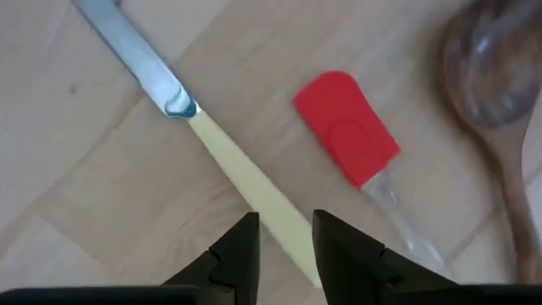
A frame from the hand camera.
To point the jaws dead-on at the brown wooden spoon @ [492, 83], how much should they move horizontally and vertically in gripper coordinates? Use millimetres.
Right by 105 mm, up by 46 mm.
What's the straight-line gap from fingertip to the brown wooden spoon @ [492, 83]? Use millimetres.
127 mm.
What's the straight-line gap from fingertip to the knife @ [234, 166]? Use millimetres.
54 mm.
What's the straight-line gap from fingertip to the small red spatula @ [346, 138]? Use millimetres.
65 mm.
